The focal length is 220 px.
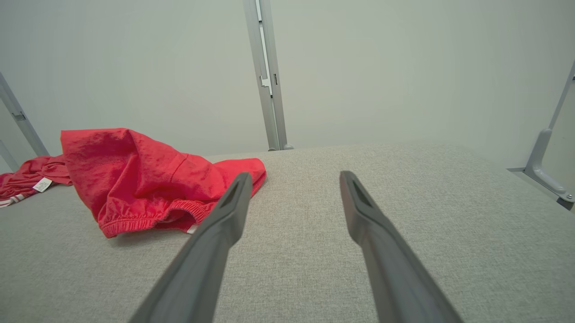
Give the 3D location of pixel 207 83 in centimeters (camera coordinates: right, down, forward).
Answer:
(-27.6, -26.9, 76.0)

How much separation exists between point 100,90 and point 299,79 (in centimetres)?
72.6

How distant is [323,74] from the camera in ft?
2.418

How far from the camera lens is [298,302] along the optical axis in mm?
204

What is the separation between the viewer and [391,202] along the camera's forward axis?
0.306 meters

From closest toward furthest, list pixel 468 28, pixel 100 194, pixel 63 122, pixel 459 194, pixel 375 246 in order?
pixel 375 246 → pixel 100 194 → pixel 459 194 → pixel 468 28 → pixel 63 122

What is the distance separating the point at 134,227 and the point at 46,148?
1068 millimetres

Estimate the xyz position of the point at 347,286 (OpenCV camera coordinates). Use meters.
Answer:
(0.059, 0.122, 0.212)

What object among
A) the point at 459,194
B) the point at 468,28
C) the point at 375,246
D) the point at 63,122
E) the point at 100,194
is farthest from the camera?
the point at 63,122

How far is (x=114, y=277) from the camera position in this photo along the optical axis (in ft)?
0.803

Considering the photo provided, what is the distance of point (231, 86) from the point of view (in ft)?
2.501

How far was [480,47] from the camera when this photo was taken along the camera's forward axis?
66.6 cm

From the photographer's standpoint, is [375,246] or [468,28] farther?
[468,28]

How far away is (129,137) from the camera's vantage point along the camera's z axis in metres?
0.291

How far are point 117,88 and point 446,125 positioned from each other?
119.9cm

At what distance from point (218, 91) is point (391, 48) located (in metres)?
0.587

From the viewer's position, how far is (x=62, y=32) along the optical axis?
2.272 feet

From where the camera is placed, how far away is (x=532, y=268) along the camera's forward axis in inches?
8.05

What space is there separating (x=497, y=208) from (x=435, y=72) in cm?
59.7

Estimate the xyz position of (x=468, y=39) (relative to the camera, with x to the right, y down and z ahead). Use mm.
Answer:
(561, -378, 660)

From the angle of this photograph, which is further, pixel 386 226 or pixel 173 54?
pixel 173 54

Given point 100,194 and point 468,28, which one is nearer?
point 100,194

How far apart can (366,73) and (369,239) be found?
2.501 feet
